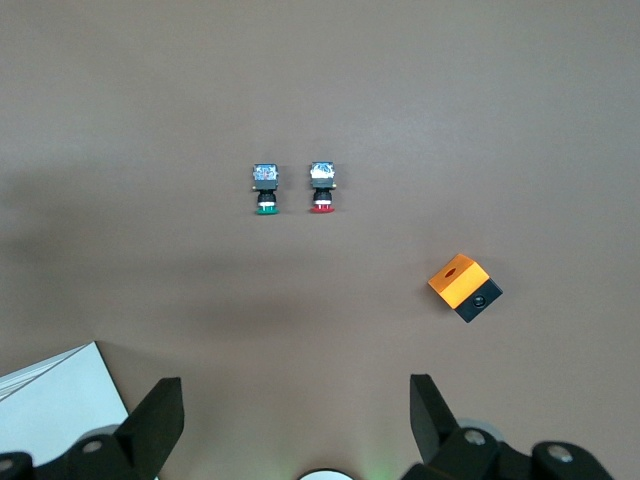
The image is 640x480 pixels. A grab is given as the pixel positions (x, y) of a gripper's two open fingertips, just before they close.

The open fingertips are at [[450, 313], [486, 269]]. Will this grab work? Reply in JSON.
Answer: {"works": true}

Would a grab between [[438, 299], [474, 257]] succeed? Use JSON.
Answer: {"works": true}

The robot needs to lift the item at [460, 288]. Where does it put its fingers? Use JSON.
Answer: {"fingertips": [[439, 299], [493, 277]]}

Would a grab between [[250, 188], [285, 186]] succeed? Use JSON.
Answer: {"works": true}

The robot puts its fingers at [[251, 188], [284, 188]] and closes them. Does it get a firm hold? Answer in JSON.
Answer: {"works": true}

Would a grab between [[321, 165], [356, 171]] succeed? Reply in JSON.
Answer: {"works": false, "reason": "finger_hits_object"}

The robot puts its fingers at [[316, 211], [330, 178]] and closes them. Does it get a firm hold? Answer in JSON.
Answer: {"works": false, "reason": "finger_hits_object"}

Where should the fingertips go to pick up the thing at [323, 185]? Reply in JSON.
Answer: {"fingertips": [[305, 187], [341, 187]]}

